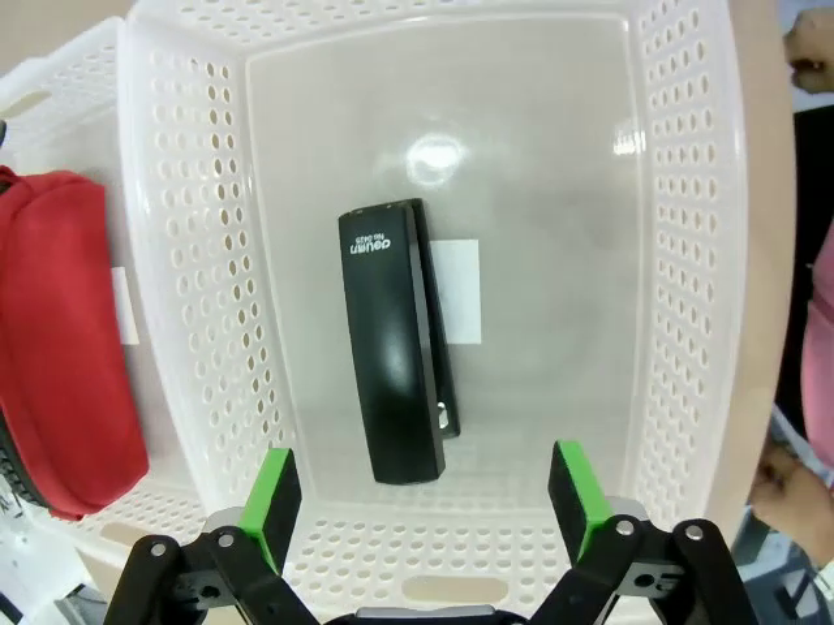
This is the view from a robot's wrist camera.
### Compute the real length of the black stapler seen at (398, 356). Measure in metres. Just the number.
0.11

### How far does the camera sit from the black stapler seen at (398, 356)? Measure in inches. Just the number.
7

